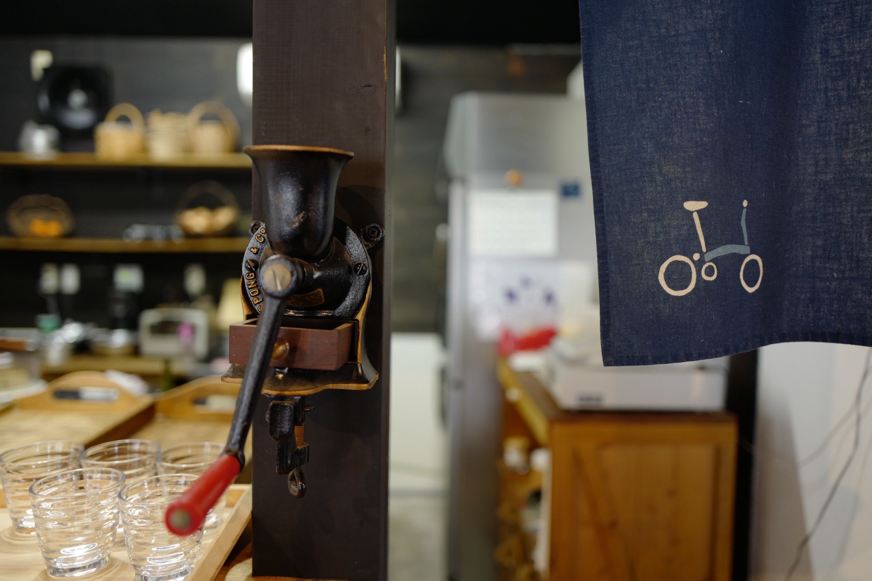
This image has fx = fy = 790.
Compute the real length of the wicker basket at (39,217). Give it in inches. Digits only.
8.4
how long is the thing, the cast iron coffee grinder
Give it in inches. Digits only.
15.1
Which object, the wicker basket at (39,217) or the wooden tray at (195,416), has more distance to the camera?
wicker basket
